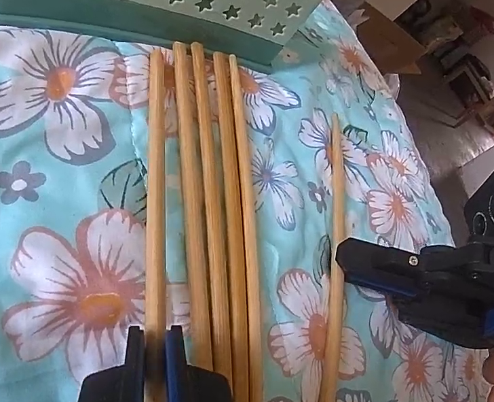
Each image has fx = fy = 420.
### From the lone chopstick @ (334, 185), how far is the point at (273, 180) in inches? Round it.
2

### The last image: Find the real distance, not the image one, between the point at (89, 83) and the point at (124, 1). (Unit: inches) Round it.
2

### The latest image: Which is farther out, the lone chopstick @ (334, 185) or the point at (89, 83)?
lone chopstick @ (334, 185)

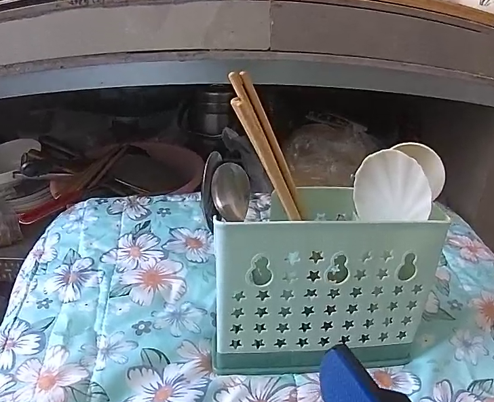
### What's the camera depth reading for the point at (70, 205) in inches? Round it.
24

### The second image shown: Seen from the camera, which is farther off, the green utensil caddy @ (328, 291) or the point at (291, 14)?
point at (291, 14)

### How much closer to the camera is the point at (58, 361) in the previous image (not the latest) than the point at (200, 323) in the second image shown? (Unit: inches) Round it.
11

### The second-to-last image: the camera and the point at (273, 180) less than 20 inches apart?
yes

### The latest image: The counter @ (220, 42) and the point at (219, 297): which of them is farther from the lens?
counter @ (220, 42)

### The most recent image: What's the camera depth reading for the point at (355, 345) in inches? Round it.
13

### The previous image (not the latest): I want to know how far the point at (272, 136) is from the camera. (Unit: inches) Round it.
9

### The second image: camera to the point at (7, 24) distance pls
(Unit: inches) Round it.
15

